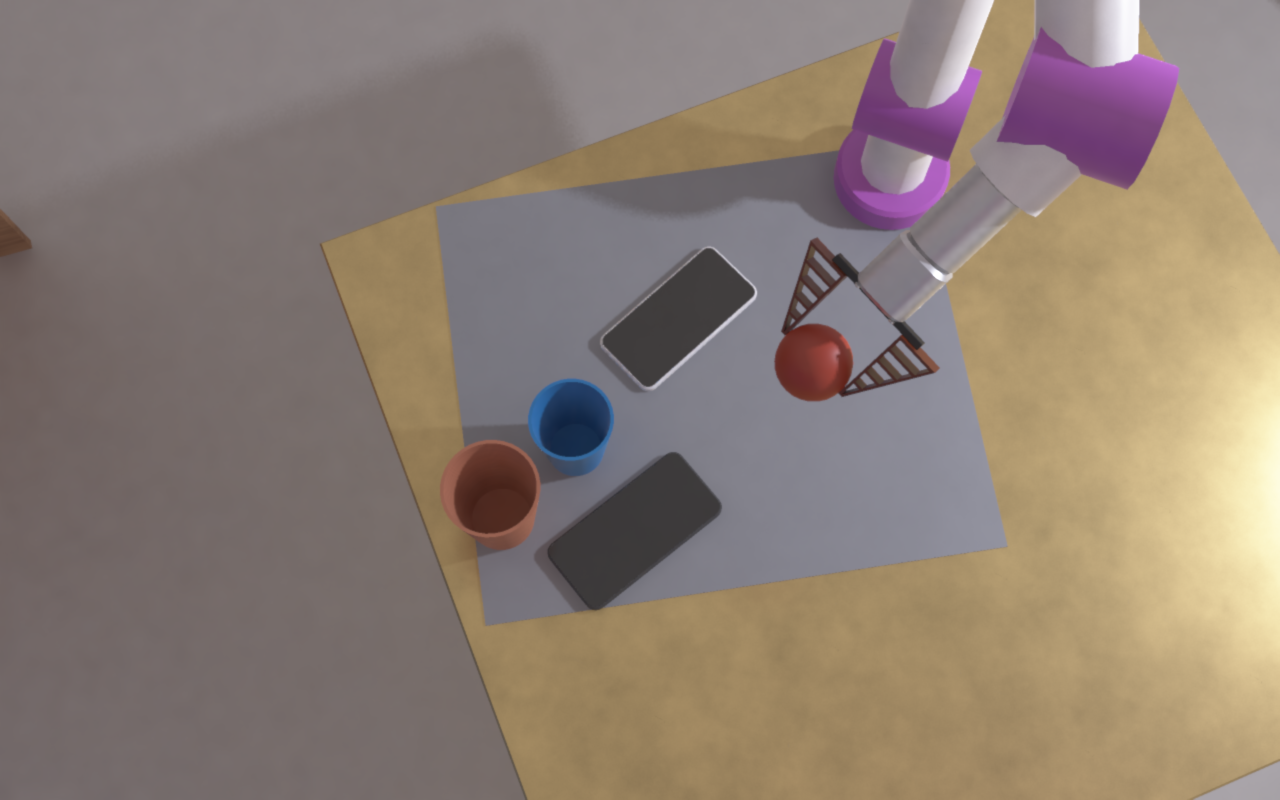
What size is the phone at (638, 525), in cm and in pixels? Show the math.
Actual size ≈ 15.2 cm
Opposite edges: (568, 582), (699, 478)
Size in pixels = sqrt((699 - 568)^2 + (582 - 478)^2) = 167 px
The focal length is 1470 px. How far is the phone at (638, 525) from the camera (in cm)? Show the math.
Distance = focal length * actual size / size in pixels = 1470 * 15.2 / 167 = 133.8 cm
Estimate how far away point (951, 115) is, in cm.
124.4
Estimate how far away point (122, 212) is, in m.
2.254
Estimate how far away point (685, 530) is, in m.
1.317
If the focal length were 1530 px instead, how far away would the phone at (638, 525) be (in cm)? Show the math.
Distance = focal length * actual size / size in pixels = 1530 * 15.2 / 167 = 139.3 cm
